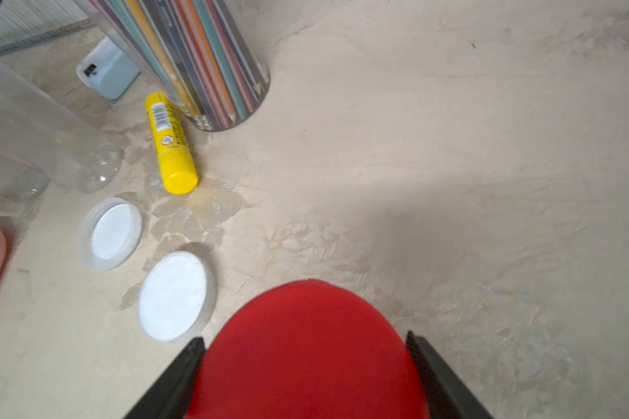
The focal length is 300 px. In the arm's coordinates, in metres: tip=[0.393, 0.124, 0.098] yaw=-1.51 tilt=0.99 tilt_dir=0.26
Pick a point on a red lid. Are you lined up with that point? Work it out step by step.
Red lid: pixel (306, 377)
Where the gripper would land if lowered straight down: (309, 359)
Offset right in the image ≈ 0.006 m
Offset up in the image ≈ -0.004 m
Image right, in the arm's axes = (cos(yaw), sin(yaw)) = (cos(-1.51), sin(-1.51)) = (0.061, -0.998)
Image up, in the arm's axes = (-sin(yaw), cos(yaw)) = (0.998, 0.061)
Move = offset right × image right + offset up × image up = 0.006 × (0.061, -0.998) + (-0.004) × (0.998, 0.061) = (-0.004, -0.006) m
Goal = tip + move = (0.393, 0.124) + (-0.004, -0.006) = (0.389, 0.118) m
Distance to move = √((-0.004)² + (-0.006)²) = 0.007 m
Lined up (within 0.02 m)? 0.007 < 0.02, so yes
